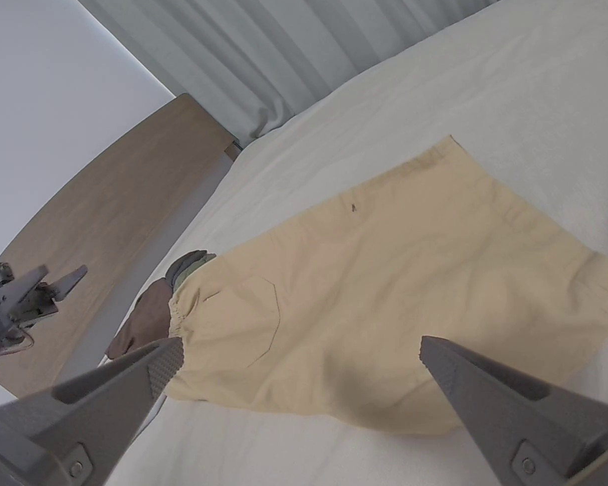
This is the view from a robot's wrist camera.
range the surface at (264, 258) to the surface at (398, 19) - 98.1 cm
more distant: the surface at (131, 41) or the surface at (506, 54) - the surface at (131, 41)
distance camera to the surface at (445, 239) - 20.8 cm
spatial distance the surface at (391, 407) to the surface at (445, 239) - 14.1 cm
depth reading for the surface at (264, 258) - 34.8 cm
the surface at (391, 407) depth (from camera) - 14.1 cm
